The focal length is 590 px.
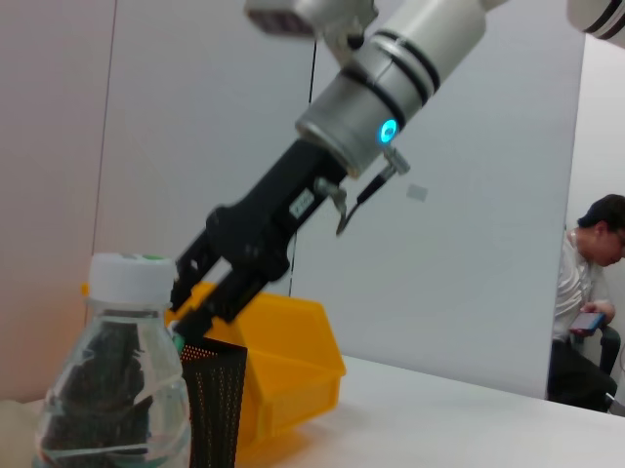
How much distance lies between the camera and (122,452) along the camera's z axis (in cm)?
21.3

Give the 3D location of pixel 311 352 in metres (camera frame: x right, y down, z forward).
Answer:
(0.005, 0.114, 0.584)

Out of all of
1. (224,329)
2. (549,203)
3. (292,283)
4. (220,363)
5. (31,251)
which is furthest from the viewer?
(292,283)

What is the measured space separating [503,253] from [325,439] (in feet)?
1.372

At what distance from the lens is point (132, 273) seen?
226 mm

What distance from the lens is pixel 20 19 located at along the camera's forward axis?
1.798ft

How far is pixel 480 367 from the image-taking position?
33.65 inches

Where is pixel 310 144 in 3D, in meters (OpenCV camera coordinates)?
(0.003, -0.063, 0.410)

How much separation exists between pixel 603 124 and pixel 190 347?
2430mm

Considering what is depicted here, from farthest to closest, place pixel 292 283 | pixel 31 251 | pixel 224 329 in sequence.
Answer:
pixel 292 283, pixel 31 251, pixel 224 329

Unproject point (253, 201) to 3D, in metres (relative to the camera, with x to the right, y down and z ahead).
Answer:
(-0.037, -0.024, 0.410)

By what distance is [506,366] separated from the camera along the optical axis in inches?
33.07

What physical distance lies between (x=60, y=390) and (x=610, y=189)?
100.73 inches

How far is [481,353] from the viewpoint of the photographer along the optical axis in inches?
33.64

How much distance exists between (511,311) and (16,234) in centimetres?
63.3

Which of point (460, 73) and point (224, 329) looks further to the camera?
point (460, 73)

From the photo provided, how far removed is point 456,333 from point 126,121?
0.540m

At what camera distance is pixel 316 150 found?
0.406 metres

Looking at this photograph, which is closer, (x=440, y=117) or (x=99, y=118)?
(x=99, y=118)

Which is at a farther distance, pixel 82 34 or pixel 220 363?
pixel 82 34

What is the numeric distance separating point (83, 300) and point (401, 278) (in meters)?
0.469

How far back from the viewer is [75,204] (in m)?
0.618

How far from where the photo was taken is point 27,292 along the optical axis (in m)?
0.581
